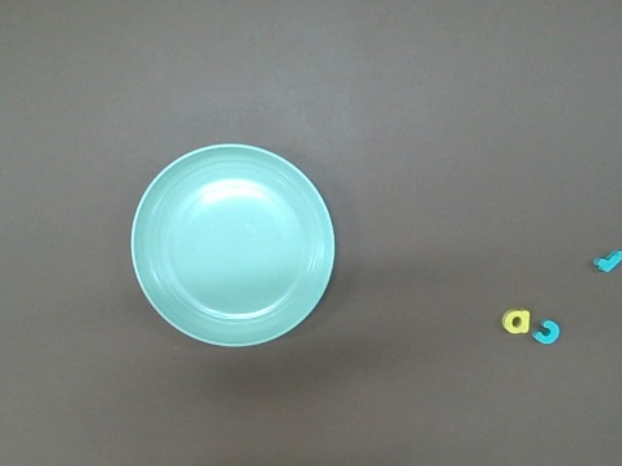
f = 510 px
Give your best guess for how wide the green plate is.
=> Around 19.9 centimeters.
